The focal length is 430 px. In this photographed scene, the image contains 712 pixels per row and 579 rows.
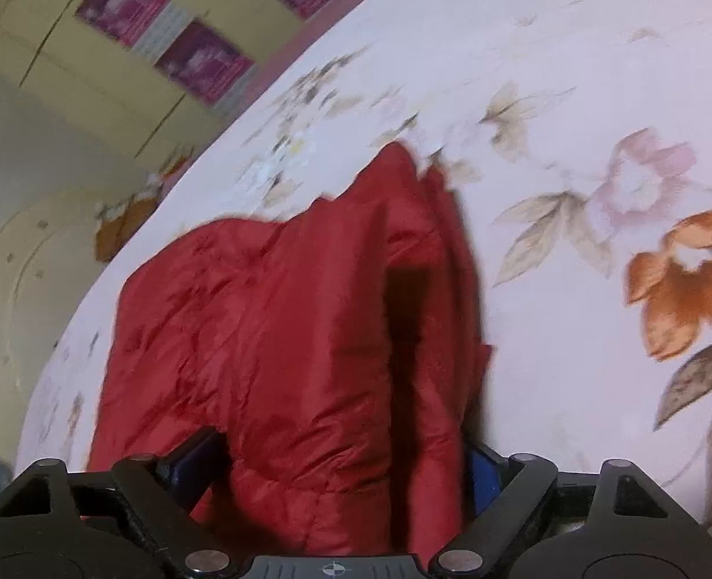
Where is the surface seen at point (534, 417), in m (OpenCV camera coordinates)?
(0.069, 0.047, 0.149)

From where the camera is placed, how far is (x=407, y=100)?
0.318 m

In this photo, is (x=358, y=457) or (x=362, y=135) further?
(x=362, y=135)

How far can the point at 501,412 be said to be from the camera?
15.9 centimetres

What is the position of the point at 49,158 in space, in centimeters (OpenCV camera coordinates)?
(-164.2, -76.6, 182.7)

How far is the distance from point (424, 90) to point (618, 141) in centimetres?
17.4

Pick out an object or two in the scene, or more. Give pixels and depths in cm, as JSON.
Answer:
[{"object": "rounded headboard", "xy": [17, 280], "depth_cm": 133.7}]

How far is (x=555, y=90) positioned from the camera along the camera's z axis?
0.215 m

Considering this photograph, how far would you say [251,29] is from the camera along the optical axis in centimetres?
202.9

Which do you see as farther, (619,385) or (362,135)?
(362,135)

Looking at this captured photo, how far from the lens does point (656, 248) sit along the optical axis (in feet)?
0.469

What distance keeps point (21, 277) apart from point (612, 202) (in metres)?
1.893

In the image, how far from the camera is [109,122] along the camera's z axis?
2189 mm

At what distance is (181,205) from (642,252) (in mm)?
588

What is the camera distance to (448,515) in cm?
10.5

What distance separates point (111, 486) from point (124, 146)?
283.0 centimetres

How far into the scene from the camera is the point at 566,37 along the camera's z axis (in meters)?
0.230
